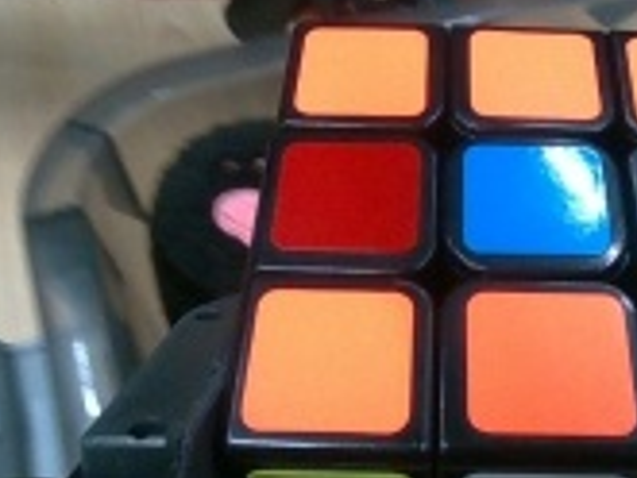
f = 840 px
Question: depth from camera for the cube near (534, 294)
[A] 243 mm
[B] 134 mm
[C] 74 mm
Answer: C

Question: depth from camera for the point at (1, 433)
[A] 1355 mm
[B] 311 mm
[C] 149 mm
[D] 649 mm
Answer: C

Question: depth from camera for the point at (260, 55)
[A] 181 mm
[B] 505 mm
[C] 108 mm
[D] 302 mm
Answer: A

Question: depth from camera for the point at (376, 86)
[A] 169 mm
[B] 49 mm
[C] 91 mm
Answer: C

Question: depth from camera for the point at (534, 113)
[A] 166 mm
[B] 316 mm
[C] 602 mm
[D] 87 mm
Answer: D

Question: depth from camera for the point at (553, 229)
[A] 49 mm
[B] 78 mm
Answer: B

